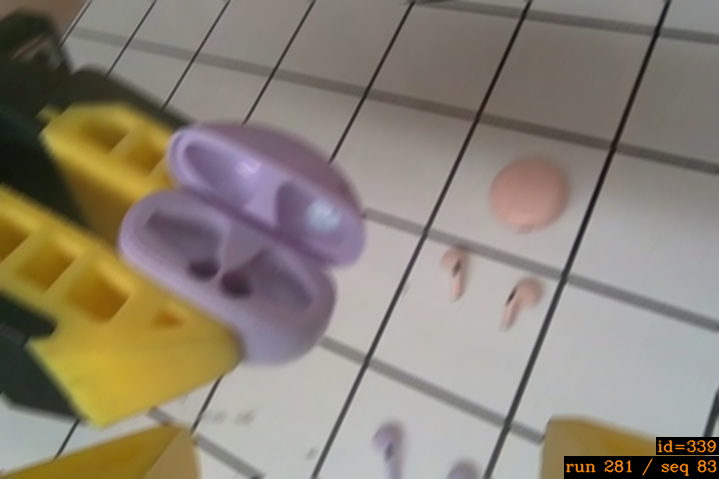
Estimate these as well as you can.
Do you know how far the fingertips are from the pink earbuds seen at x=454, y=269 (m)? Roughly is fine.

Approx. 0.31 m.

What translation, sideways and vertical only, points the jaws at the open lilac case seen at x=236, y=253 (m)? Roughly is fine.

Left 0.03 m, up 0.01 m.

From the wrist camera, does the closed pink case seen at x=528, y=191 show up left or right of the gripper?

Right.

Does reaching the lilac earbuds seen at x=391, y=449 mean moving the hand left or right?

Right.

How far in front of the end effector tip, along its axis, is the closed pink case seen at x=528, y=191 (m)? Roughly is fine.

Approx. 0.30 m.

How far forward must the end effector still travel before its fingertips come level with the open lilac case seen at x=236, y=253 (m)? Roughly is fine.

Approx. 0.04 m.

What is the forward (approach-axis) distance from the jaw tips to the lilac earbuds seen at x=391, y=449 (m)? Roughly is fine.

Approx. 0.20 m.

